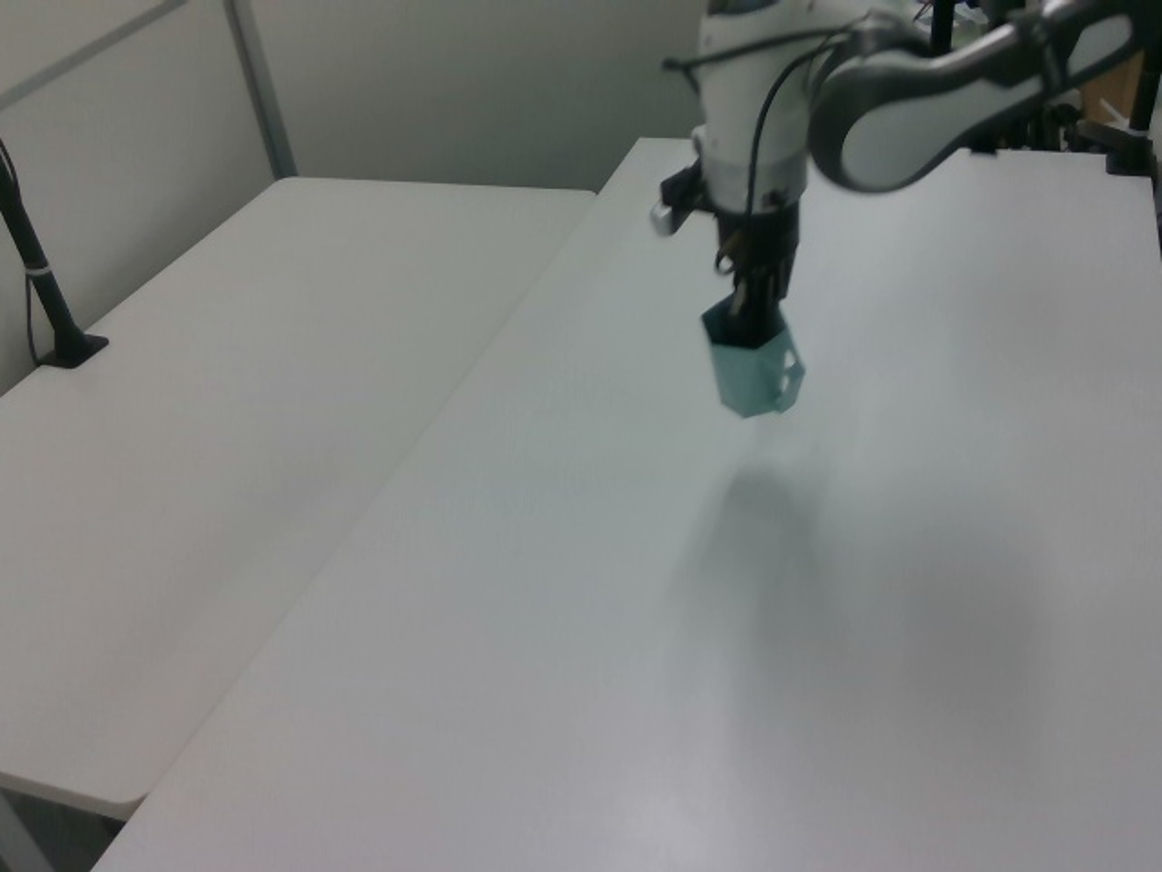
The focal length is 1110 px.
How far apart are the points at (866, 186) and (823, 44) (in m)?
0.127
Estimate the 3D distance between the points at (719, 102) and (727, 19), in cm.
6.7
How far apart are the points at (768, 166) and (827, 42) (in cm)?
10.5
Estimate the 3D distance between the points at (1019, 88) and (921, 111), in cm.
7.0
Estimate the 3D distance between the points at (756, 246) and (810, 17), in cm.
20.2
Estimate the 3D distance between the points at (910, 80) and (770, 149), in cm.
14.5
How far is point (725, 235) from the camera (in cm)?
98.9
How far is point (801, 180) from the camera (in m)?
0.943
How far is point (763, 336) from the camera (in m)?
1.080
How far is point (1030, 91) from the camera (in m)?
0.784
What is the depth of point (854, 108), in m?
0.790
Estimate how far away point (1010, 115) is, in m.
0.797
